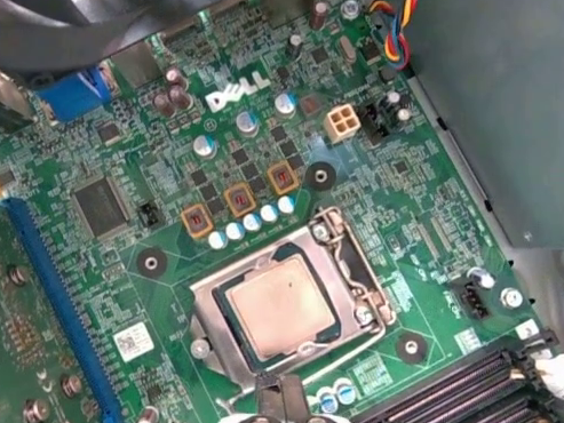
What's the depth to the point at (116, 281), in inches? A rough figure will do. 7
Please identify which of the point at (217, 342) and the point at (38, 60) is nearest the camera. point at (38, 60)
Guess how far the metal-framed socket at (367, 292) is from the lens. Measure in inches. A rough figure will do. 7
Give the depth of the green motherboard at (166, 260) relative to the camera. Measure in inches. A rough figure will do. 7
